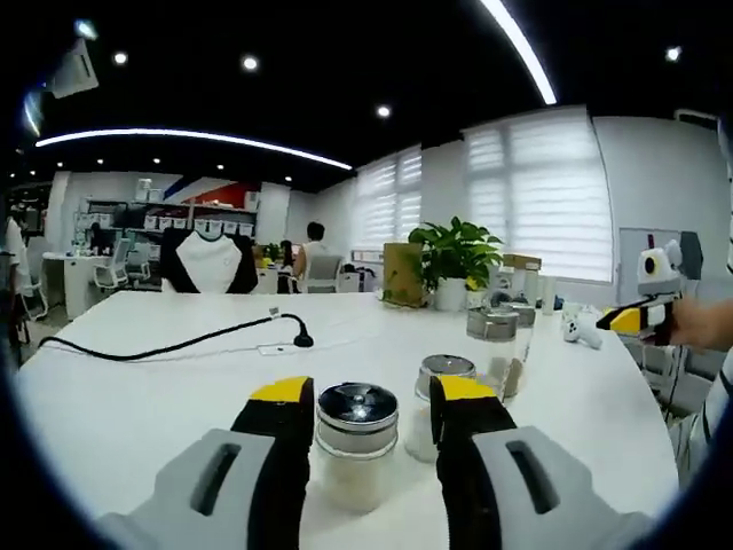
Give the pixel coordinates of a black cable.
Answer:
(173, 346)

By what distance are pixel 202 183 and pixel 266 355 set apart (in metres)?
5.241

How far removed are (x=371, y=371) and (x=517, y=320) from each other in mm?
220

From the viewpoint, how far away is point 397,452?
16.6cm

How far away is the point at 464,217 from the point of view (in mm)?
2619

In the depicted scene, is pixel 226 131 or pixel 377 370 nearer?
pixel 377 370

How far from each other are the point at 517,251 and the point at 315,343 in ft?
7.635

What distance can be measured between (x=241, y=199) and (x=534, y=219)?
5.063 metres

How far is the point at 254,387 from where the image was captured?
0.788ft

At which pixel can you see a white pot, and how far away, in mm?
[451, 296], 858 mm

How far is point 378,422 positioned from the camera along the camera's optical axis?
9.6 centimetres

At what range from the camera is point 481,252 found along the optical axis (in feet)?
2.612

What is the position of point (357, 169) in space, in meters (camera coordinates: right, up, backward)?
(-0.320, 1.979, -4.335)

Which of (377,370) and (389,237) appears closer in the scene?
(377,370)

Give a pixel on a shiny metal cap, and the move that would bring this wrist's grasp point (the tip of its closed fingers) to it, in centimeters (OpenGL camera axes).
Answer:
[356,441], offset (-0.6, -2.8, 3.3)

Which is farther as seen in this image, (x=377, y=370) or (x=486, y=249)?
(x=486, y=249)

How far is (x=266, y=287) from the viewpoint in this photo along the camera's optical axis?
2555 millimetres

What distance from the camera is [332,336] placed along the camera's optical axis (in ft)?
1.616

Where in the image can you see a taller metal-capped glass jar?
(494, 345)

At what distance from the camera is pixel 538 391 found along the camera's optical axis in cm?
25.3

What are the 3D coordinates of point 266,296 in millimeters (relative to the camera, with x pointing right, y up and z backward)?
(-429, -96, -885)
